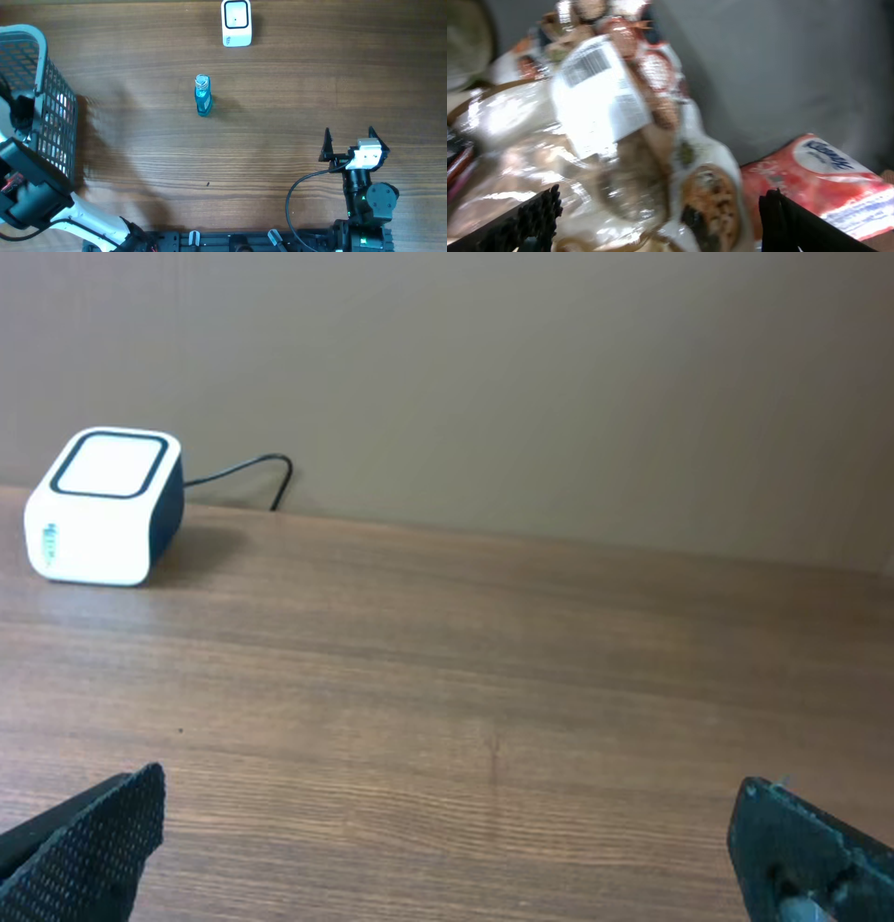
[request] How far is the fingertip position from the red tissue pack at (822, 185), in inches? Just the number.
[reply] 3
